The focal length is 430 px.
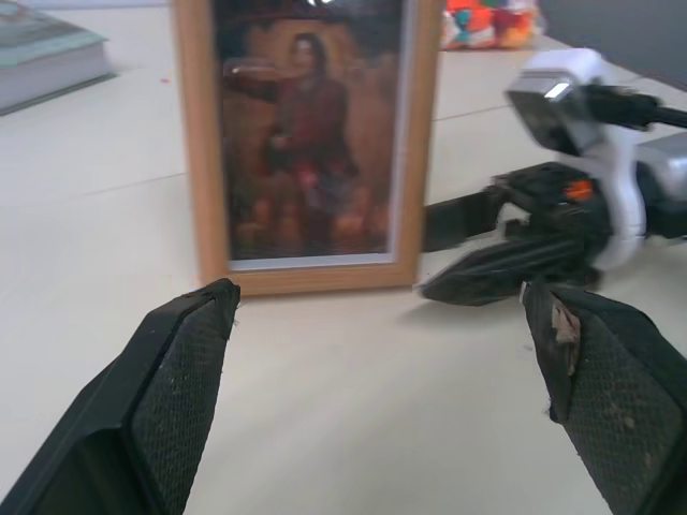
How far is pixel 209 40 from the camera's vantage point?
18.4 centimetres

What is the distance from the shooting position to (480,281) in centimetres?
21.3

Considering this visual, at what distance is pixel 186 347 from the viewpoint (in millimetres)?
74

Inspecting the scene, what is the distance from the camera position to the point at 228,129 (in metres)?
0.20

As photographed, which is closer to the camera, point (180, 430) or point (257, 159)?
point (180, 430)

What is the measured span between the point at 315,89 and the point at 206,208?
7.9cm

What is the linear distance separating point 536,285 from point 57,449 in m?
0.09

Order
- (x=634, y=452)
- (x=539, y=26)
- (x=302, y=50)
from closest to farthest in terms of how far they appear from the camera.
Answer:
(x=634, y=452) → (x=302, y=50) → (x=539, y=26)

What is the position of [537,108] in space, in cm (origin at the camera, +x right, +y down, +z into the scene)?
(9.7, -7.6, 21.1)

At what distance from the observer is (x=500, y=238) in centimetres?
26.6

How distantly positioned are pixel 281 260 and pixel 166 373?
0.536 ft

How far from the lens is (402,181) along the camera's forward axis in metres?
0.22

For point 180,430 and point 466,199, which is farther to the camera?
point 466,199

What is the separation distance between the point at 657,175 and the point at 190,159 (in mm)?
240

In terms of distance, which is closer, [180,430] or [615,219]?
[180,430]

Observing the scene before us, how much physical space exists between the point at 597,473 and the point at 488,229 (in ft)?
0.67

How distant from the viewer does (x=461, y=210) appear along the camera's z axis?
0.26 m

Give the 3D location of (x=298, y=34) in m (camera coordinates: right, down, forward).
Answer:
(-0.020, -0.102, 0.190)

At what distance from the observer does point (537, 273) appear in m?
0.21

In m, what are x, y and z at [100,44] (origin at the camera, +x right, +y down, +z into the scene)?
(-0.236, -0.209, 0.406)

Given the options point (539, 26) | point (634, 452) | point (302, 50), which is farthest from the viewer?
point (539, 26)

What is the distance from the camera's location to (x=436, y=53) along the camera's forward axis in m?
0.20

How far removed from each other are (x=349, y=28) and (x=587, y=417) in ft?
0.60
